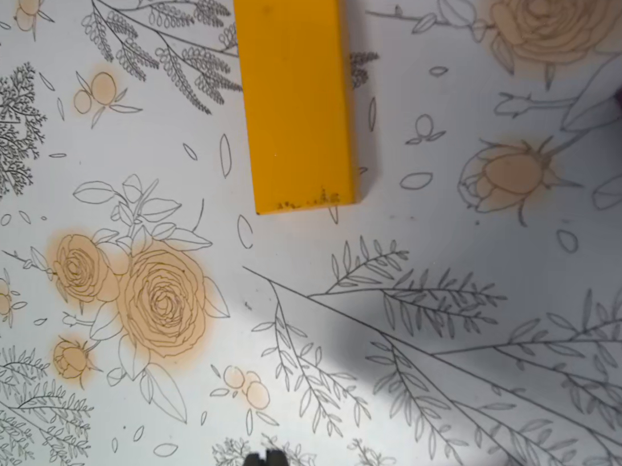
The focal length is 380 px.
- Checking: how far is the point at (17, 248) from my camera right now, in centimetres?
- The point at (17, 248) is at a depth of 15.7 cm.
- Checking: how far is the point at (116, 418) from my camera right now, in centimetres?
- The point at (116, 418) is at a depth of 15.2 cm.
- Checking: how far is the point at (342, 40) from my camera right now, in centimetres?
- The point at (342, 40) is at a depth of 10.7 cm.
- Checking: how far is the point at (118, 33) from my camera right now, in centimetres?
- The point at (118, 33) is at a depth of 13.7 cm.
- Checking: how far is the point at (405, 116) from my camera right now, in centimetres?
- The point at (405, 116) is at a depth of 11.7 cm.
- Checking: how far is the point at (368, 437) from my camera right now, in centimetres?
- The point at (368, 437) is at a depth of 12.7 cm.
